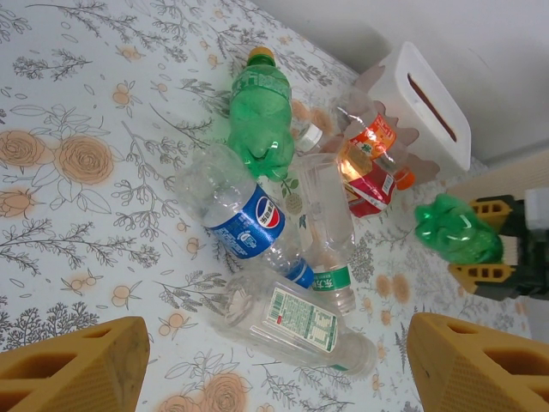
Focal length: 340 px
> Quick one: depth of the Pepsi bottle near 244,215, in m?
About 0.263 m
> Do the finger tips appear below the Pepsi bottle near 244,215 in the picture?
Yes
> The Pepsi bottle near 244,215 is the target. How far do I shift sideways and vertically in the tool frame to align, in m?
Left 0.024 m, down 0.047 m
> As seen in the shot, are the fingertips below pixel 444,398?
No
